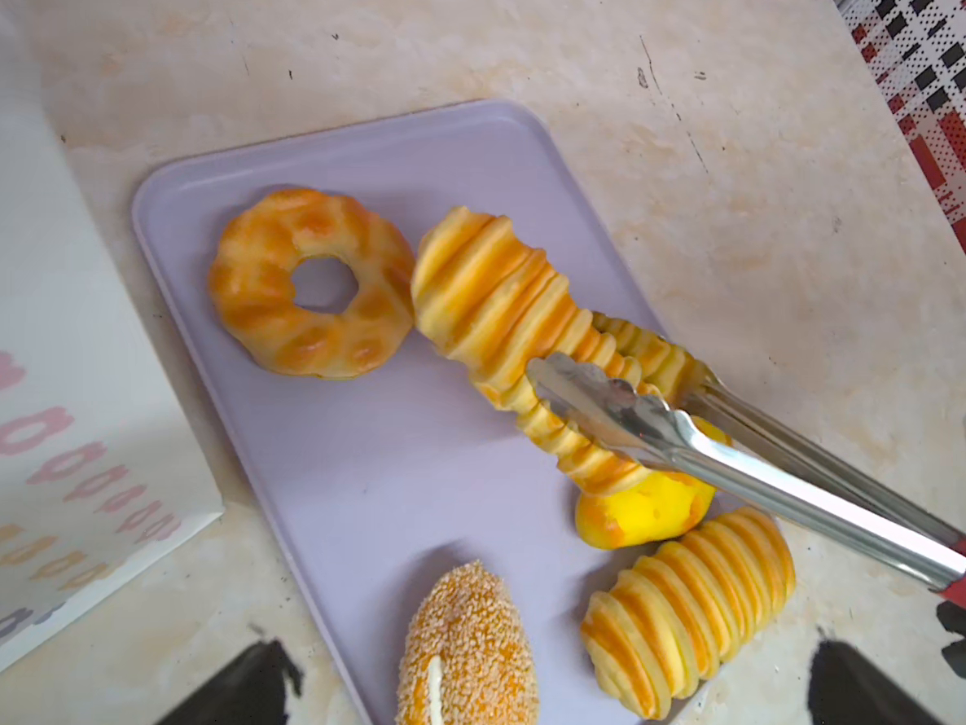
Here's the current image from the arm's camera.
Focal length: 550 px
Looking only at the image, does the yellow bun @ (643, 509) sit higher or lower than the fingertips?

The yellow bun @ (643, 509) is higher in the image.

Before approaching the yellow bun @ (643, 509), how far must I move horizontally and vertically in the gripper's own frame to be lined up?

Move the gripper 5.7 centimetres right and 12.0 centimetres down.

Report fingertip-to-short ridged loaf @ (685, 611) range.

That's about 22.0 centimetres.

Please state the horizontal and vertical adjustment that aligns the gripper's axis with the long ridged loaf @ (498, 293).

Move 1.8 centimetres left and 0.7 centimetres up.

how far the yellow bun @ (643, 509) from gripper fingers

Estimated at 22.4 centimetres.

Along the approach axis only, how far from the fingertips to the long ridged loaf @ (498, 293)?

16.0 centimetres or so.

